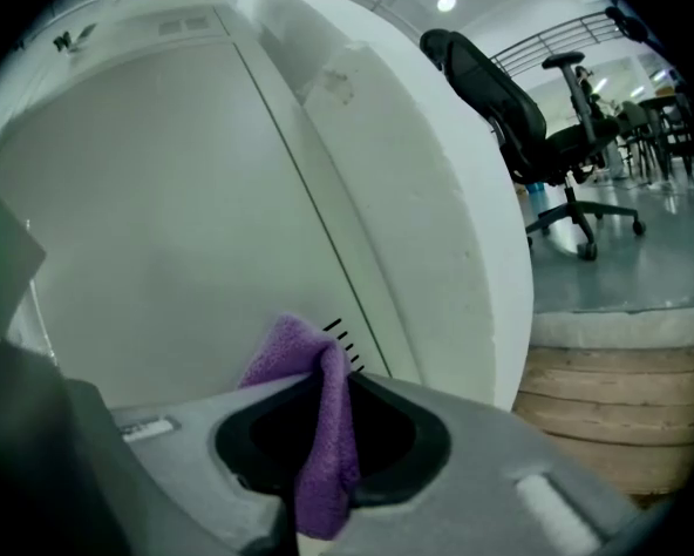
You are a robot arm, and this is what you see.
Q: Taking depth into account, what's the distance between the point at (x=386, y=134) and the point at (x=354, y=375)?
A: roughly 147 mm
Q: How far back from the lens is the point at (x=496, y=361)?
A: roughly 113 mm
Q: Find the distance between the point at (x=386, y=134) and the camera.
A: roughly 91 mm
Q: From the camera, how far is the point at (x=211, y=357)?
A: roughly 79 mm
